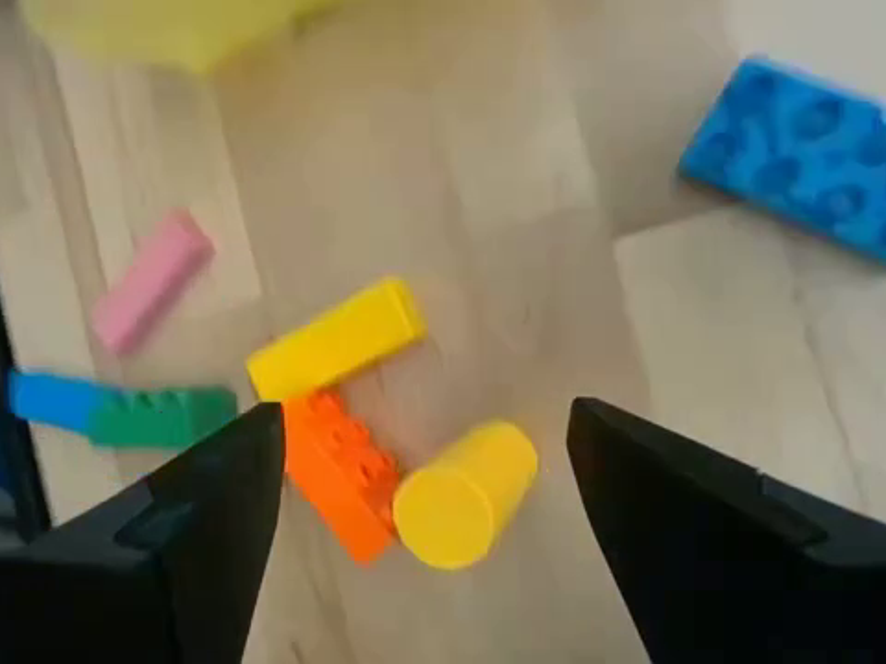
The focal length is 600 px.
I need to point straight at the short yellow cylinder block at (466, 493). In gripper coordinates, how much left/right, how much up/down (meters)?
right: 0.015 m; down: 0.039 m
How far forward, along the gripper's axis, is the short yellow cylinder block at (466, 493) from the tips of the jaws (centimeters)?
approximately 3.7 cm
